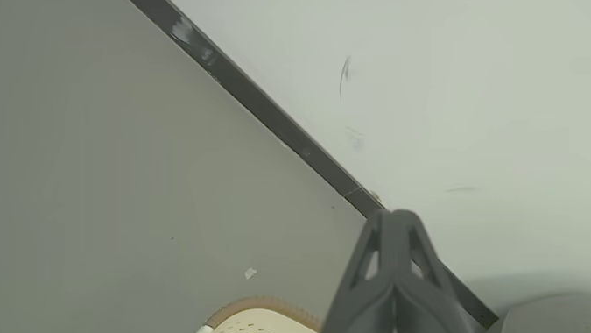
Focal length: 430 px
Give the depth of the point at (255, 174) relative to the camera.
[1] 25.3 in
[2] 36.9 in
1
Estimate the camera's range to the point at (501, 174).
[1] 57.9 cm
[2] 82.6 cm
1
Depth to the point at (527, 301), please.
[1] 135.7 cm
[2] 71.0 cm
2
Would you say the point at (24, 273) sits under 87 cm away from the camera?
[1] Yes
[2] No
1
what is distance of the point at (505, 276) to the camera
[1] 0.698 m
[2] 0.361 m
1
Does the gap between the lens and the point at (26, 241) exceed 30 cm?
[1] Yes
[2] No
1
